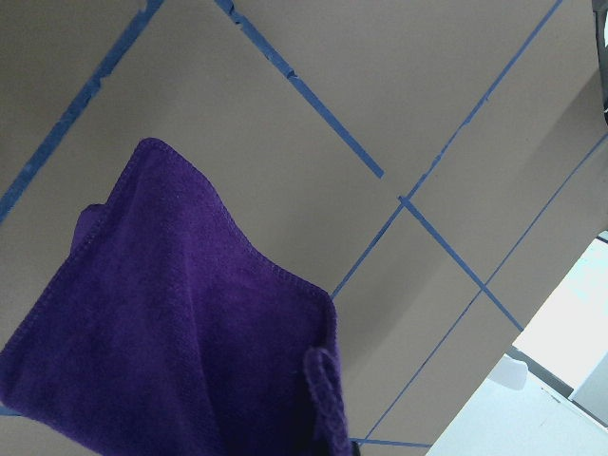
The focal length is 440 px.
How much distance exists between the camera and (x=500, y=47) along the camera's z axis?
0.565 metres

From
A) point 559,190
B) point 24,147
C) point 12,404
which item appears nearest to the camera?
point 12,404

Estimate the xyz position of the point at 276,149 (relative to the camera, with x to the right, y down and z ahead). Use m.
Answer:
(-0.027, -0.080, 0.435)

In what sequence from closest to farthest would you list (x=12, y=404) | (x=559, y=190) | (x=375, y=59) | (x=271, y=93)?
1. (x=12, y=404)
2. (x=271, y=93)
3. (x=375, y=59)
4. (x=559, y=190)

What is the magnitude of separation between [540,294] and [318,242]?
85.8 cm

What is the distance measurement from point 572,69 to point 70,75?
2.367 feet

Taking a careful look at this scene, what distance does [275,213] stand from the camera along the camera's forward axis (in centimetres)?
47.4

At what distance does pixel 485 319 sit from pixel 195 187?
3.018 ft

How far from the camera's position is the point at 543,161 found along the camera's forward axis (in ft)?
2.597

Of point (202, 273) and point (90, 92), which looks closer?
point (202, 273)

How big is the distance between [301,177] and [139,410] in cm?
32.4

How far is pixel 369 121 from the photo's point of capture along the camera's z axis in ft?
1.610

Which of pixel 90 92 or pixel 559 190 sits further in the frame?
pixel 559 190

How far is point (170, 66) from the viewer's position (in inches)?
13.35

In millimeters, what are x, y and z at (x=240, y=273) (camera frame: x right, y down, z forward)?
(-32, 21, 222)

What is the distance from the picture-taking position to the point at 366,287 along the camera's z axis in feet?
2.115

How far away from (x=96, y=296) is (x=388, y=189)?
422mm

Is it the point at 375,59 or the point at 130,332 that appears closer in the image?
the point at 130,332

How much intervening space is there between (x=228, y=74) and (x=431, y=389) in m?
0.871

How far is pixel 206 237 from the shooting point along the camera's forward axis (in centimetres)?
22.3

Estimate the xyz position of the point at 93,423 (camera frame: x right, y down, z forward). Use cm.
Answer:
(-8.9, 8.1, 18.6)

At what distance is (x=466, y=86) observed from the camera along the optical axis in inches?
22.21

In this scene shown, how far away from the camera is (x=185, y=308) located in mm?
197
